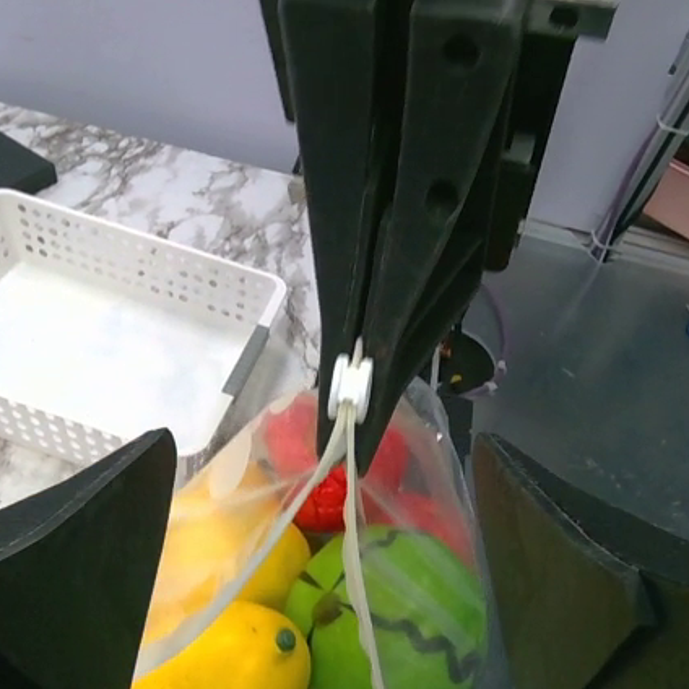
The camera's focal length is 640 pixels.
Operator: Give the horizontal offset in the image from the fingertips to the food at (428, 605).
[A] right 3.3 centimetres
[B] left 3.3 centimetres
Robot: [A]
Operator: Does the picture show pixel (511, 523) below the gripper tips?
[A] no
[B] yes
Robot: [B]
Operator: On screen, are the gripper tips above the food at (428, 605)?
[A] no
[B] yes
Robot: [B]
